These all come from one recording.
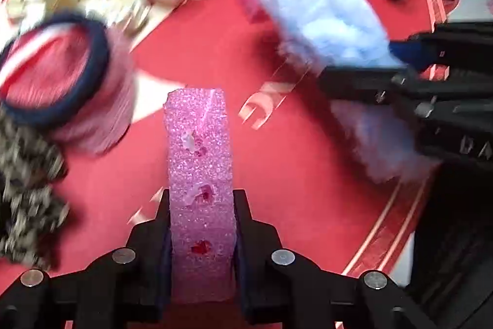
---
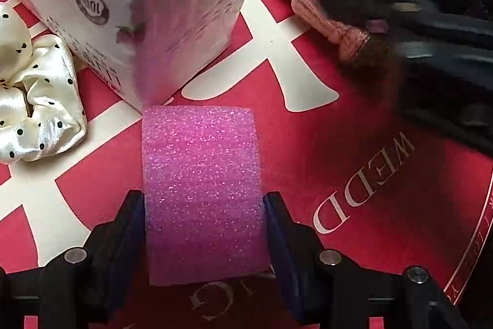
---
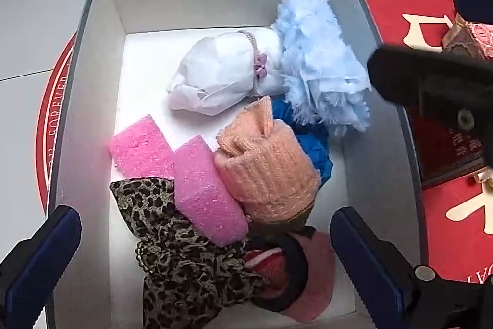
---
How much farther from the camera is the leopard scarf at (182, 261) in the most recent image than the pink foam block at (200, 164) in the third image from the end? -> 77 millimeters
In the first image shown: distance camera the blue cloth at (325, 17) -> 142 millimeters
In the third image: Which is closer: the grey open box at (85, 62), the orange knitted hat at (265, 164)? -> the orange knitted hat
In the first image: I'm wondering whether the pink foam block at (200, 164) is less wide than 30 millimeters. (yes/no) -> yes
